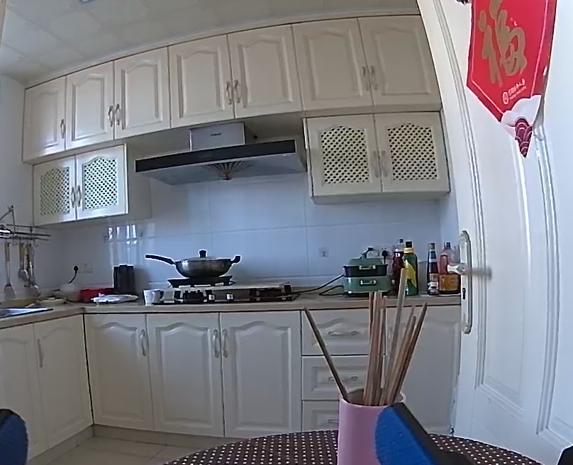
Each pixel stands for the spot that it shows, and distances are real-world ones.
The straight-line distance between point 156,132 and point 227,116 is 41 cm.
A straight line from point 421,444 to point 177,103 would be 235 cm long.
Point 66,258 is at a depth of 264 cm.
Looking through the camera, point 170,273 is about 251 cm away.
